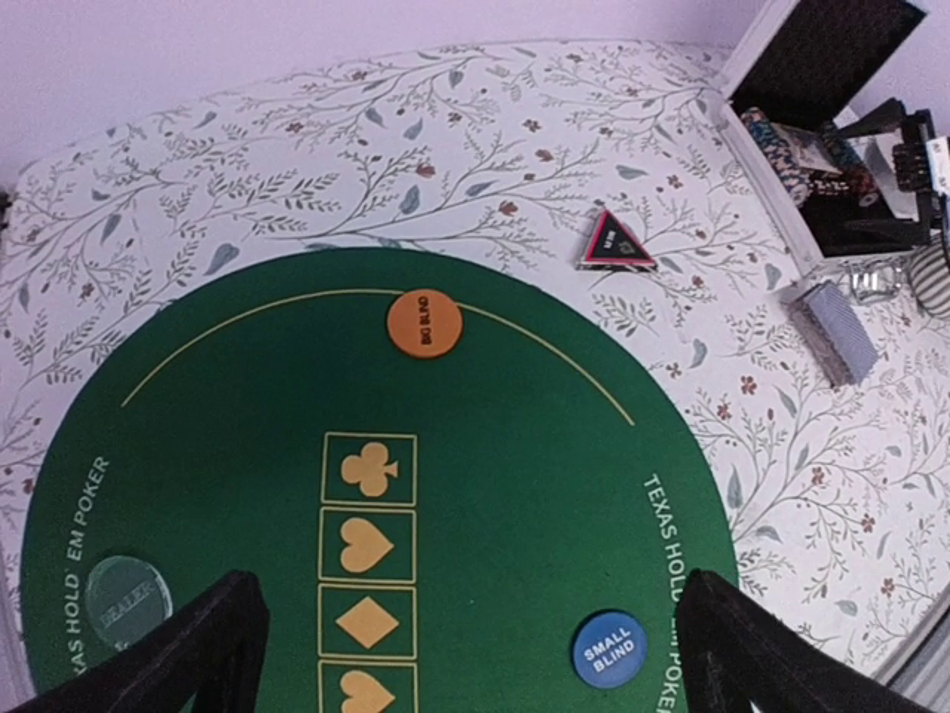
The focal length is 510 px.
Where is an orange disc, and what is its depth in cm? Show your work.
Position in the image: (423, 323)
Endpoints: (388, 324), (462, 324)
Apparent size = 462 − 388 = 74 px
Actual size ≈ 4.8 cm
Depth = focal length × actual size / apparent size = 510 × 4.8 / 74 = 33.1 cm
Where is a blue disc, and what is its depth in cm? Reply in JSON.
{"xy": [609, 654], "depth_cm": 25.6}
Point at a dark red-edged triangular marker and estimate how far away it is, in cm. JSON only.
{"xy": [615, 248], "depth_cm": 36.9}
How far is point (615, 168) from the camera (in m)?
0.421
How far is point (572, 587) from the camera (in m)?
0.275
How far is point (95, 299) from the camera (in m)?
0.309
